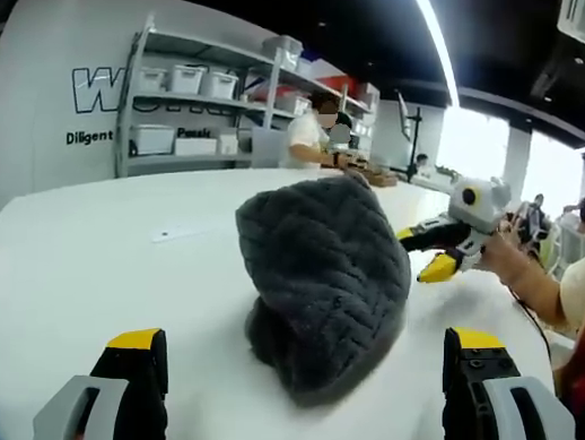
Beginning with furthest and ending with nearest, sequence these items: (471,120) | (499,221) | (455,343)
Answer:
(471,120) → (499,221) → (455,343)

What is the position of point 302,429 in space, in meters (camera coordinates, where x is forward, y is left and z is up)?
(0.111, -0.004, -0.135)

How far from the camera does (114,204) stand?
0.470m

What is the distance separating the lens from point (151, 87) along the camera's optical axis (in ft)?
5.238

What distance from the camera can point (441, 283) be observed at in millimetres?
314

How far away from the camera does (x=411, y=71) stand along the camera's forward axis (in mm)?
3884

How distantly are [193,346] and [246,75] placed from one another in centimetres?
324.7

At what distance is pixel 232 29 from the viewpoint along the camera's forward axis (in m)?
2.258

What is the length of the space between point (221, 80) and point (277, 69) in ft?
2.394

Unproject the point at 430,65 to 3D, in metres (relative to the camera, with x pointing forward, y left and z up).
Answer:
(3.292, -2.573, 2.987)

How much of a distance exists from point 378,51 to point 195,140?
11.727 feet

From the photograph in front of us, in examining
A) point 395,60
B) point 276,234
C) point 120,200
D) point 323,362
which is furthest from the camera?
point 395,60

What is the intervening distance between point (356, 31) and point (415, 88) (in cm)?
268.6

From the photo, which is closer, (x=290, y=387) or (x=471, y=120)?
(x=290, y=387)

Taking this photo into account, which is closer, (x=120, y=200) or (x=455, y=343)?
(x=455, y=343)

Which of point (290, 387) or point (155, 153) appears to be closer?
point (290, 387)

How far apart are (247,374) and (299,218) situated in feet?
0.408

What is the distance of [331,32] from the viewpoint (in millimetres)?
2935

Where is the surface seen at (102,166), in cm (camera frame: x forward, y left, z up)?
(178.1, 189.3, 54.0)

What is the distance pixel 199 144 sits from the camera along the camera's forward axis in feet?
7.295

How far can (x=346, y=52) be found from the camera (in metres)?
3.568

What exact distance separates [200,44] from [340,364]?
99.50 inches

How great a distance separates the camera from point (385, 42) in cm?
299.0
